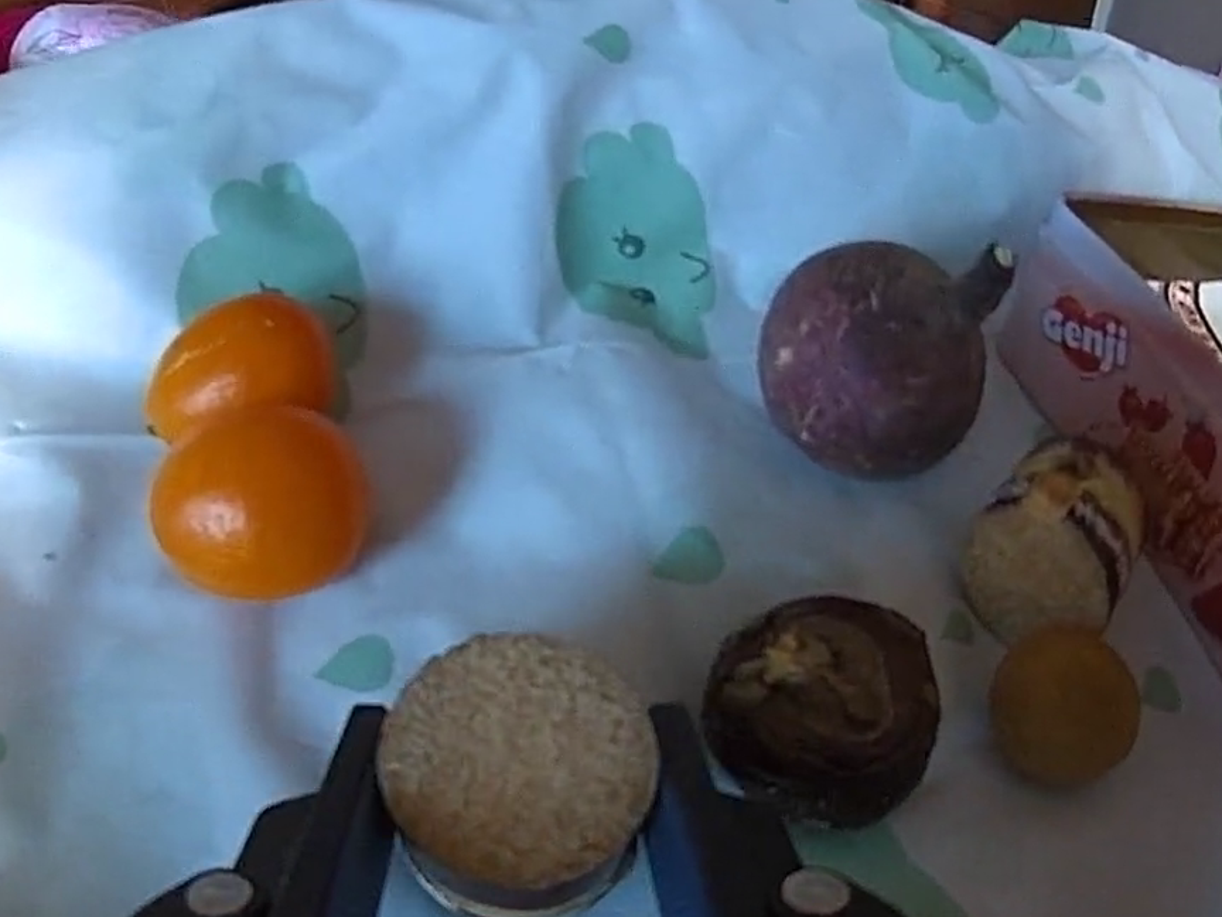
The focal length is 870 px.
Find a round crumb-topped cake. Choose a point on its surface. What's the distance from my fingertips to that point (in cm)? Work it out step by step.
Where the fingertips would meet: at (513, 738), depth ≈ 13.1 cm
Round crumb-topped cake: at (515, 779), depth ≈ 9.8 cm
Ahead = object depth − fingertip depth = 9.8 − 13.1 = -3.3 cm
Right of the fingertips ≈ 0.0 cm
Down from the fingertips ≈ -0.4 cm
Distance = √(ahead² + right² + down²) = √((-3.3)² + 0.0² + (-0.4)²) = 3.3 cm
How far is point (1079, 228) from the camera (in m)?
0.17
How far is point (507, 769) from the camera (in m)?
0.10
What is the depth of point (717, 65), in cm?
20.5
